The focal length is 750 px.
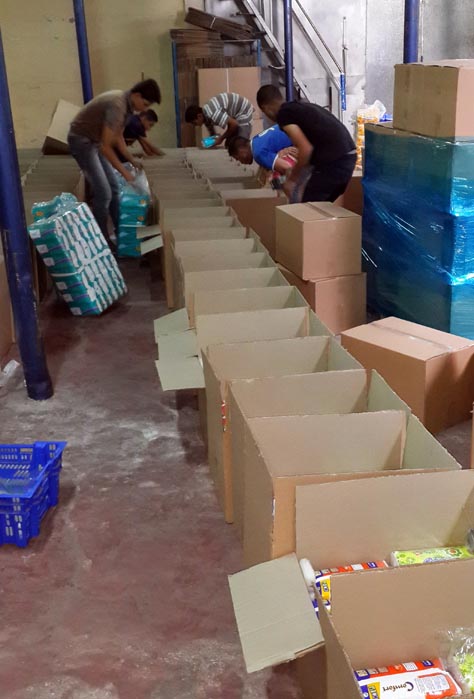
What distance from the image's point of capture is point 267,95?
491cm

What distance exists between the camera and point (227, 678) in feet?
6.49

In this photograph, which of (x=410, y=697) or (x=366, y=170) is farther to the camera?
(x=366, y=170)

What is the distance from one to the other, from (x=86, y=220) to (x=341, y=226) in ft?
5.69

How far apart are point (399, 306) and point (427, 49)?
6.68 meters

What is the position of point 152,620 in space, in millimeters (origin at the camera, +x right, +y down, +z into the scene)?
(-245, 786, 2189)

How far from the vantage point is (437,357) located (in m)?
3.11

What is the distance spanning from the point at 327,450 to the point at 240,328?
86 cm

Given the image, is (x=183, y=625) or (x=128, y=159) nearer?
(x=183, y=625)

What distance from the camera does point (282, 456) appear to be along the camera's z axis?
220cm

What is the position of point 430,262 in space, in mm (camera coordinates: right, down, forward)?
(1014, -456, 3953)

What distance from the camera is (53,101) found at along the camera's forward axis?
395 inches

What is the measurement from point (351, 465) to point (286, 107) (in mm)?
3206

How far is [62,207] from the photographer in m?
4.88

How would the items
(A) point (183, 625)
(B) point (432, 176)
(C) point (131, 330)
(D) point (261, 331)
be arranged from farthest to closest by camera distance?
(C) point (131, 330), (B) point (432, 176), (D) point (261, 331), (A) point (183, 625)

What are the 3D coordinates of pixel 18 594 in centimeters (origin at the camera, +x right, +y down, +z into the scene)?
(-67, 75, 232)

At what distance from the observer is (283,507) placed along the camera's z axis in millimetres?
1832

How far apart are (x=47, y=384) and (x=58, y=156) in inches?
210

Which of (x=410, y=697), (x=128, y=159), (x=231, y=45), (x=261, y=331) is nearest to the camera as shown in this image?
(x=410, y=697)

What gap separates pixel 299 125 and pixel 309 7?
5669 mm

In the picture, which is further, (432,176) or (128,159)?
(128,159)

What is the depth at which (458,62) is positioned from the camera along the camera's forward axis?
3.75m

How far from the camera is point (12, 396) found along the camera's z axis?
12.2 feet
